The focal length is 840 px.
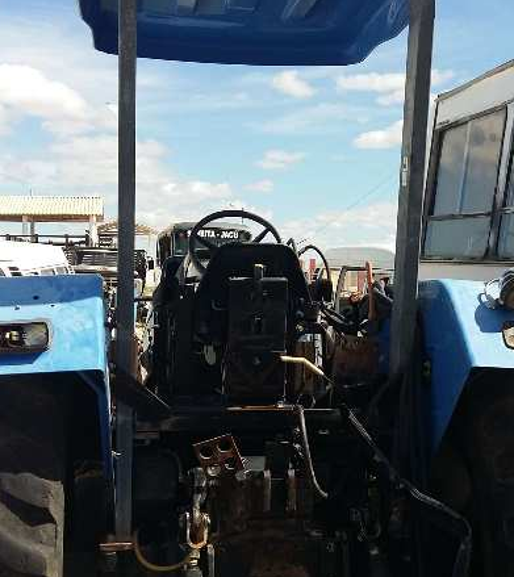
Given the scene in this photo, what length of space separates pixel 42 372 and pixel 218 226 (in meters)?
9.53

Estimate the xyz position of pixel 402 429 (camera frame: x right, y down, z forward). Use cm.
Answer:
(54, 52, 307)

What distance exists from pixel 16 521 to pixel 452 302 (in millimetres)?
1678

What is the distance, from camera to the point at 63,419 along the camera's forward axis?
285 cm

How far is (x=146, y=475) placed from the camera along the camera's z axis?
10.5ft

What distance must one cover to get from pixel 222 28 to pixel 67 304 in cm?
184

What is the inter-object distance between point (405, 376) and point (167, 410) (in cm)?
89

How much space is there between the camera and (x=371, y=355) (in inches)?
139

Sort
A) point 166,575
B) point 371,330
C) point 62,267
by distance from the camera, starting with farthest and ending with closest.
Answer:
1. point 62,267
2. point 371,330
3. point 166,575

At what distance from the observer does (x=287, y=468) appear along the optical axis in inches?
123

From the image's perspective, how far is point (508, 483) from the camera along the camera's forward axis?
274cm

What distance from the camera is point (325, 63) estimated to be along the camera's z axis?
4.33 m

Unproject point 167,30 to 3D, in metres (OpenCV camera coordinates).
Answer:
(-0.44, -1.26, 4.16)

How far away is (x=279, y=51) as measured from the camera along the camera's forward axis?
428 cm

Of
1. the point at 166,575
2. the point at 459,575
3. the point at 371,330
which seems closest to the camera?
the point at 459,575

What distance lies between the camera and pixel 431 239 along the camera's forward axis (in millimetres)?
6994

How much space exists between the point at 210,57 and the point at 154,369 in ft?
5.28

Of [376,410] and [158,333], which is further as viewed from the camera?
[158,333]

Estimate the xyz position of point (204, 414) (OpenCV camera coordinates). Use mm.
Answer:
(-200, 482, 3192)

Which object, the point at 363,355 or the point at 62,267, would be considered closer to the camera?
the point at 363,355

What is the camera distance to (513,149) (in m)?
5.76

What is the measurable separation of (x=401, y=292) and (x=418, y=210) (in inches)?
12.1

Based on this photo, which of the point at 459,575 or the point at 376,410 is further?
the point at 376,410
